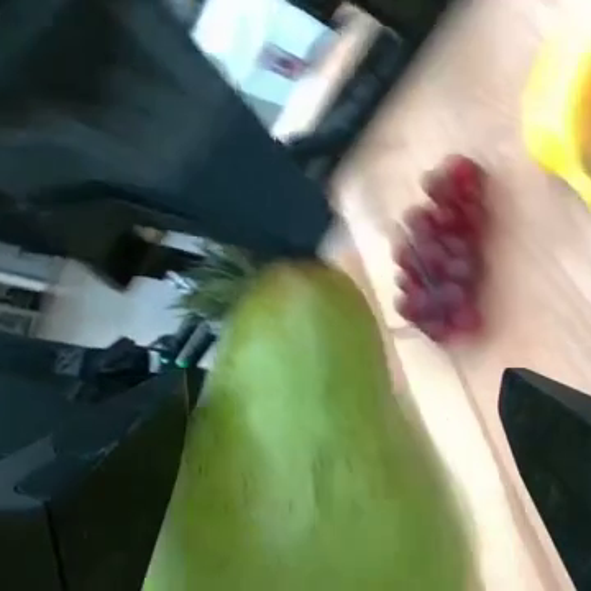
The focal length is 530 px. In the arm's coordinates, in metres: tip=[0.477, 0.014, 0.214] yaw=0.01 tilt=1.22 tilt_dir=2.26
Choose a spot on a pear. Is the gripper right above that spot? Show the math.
Pear: at (314, 444)
Spot straight below the gripper: (342, 389)
Offset right in the image ~ 0.000 m
Offset up in the image ~ -0.012 m
Image right, in the arm's axes = (cos(yaw), sin(yaw)) = (cos(0.01), sin(0.01)) = (1.000, 0.010)
Image up, in the arm's axes = (-sin(yaw), cos(yaw)) = (-0.010, 1.000)
Move = offset right * image right + offset up * image up = 0.000 * (1.000, 0.010) + (-0.012) * (-0.010, 1.000) = (0.000, -0.012) m
Goal = tip + move = (0.477, 0.014) + (0.000, -0.012) = (0.477, 0.002) m
Length of the move = sqrt(0.000**2 + (-0.012)**2) = 0.012 m
Lined up (within 0.02 m)? 0.012 < 0.02, so yes
